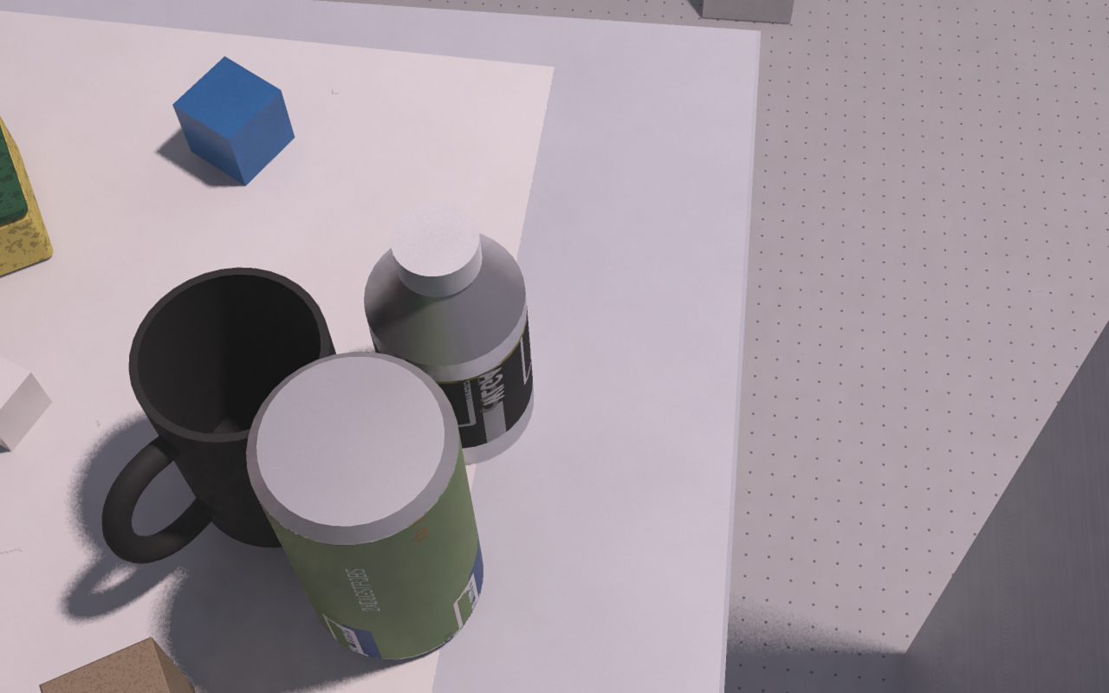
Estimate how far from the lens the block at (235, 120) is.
617 millimeters, roughly.
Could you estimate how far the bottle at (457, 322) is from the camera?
About 493 millimeters from the camera.
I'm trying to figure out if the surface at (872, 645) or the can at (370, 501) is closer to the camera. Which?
The can at (370, 501) is nearer.
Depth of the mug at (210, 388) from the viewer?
Somewhere near 557 millimeters.
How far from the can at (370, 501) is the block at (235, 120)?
About 248 millimeters apart.
